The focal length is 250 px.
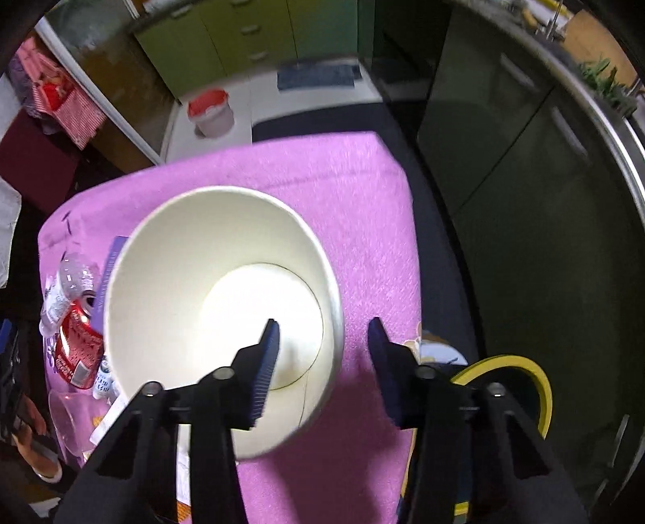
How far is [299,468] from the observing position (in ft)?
0.53

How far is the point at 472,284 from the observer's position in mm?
804

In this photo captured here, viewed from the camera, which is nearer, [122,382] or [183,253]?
[122,382]

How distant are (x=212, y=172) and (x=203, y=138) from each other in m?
1.28

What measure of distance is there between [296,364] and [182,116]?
1770mm

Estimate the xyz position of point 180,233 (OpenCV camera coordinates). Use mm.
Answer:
(-85, -17, 131)

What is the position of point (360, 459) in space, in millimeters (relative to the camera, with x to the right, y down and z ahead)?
(33, 169, 162)

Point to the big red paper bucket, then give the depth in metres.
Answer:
(169, 289), 0.147 metres

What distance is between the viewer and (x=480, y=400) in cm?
6.4

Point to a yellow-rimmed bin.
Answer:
(521, 387)

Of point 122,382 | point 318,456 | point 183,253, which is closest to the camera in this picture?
point 122,382

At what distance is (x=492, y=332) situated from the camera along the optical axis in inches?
26.91

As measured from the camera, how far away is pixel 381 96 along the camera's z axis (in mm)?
1171

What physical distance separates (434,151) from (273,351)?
0.99 metres

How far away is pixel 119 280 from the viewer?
0.11 m

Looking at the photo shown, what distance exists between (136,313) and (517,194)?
0.72 m

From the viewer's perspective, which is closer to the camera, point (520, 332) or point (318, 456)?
point (318, 456)

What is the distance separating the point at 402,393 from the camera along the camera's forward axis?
2.88 inches

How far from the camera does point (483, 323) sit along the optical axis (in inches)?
28.97
